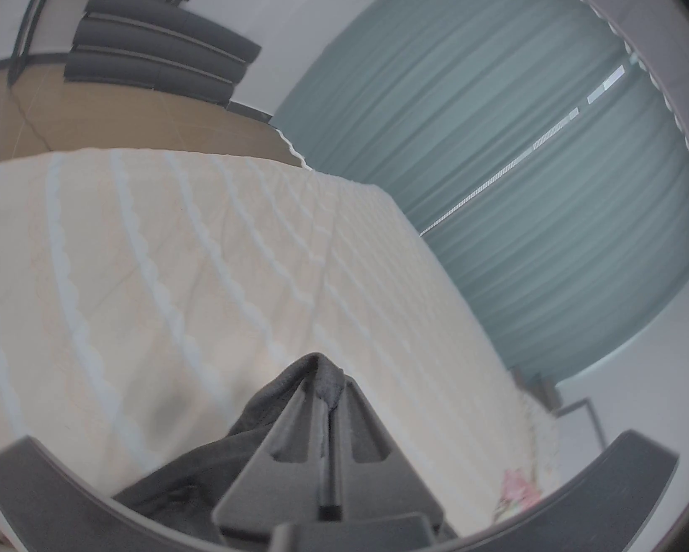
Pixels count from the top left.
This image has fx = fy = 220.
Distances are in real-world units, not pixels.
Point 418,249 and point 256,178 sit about 774 mm from each other.
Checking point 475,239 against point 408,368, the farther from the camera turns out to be point 475,239.
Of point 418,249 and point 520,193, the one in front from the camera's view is point 418,249.
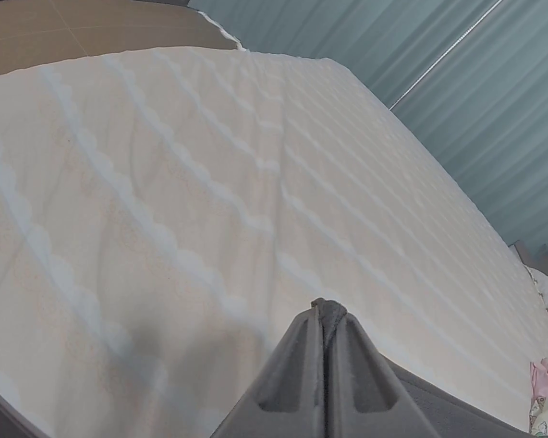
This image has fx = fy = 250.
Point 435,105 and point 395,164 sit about 907 mm from each other.
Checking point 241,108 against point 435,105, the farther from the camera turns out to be point 435,105.
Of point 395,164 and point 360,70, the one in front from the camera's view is point 395,164.
